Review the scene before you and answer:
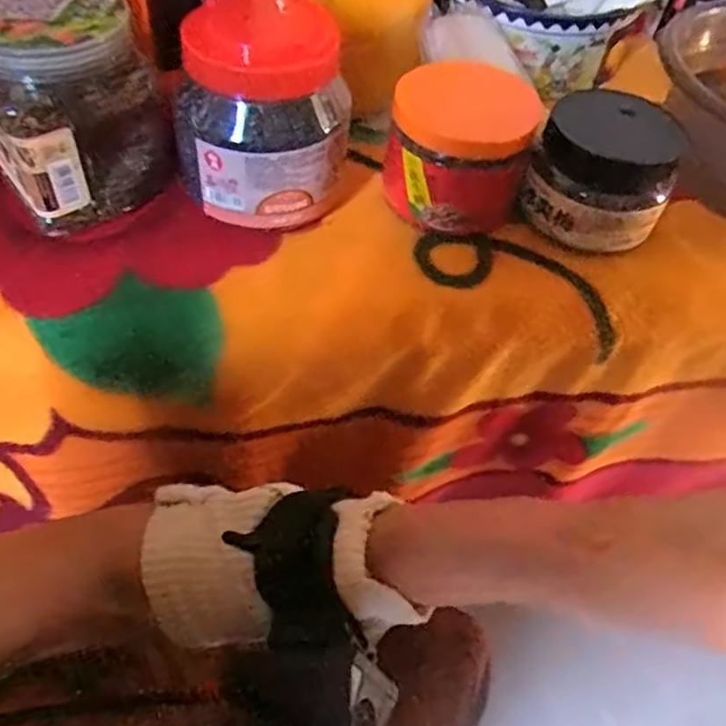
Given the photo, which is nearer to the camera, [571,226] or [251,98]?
[251,98]

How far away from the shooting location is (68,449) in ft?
1.614

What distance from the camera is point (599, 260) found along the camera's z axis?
501mm

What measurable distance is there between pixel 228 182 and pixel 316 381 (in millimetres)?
146

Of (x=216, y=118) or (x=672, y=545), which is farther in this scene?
(x=216, y=118)

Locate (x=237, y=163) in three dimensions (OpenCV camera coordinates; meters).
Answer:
(-0.079, -0.126, 0.423)

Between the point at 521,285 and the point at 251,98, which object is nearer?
the point at 251,98

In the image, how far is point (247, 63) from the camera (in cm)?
39.8

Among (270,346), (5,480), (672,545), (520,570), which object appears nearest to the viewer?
(672,545)

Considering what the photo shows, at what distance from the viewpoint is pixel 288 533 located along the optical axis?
0.278 meters

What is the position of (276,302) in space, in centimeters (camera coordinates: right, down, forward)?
(-5.8, -4.0, 44.7)

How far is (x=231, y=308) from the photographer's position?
43.9 centimetres

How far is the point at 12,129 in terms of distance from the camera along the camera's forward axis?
390 mm

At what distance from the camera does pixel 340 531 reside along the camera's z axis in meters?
0.275

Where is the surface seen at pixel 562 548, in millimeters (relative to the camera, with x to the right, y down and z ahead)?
(68, 64, 239)

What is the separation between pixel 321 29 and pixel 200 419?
0.881 ft

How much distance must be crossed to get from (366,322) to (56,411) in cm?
21.7

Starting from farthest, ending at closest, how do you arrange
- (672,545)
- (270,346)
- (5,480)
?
(5,480) → (270,346) → (672,545)

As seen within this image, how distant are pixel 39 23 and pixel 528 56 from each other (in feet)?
1.291

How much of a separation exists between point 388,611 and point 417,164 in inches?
11.64

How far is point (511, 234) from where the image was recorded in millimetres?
500

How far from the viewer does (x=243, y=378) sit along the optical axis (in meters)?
0.458

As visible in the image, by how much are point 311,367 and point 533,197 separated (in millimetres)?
195
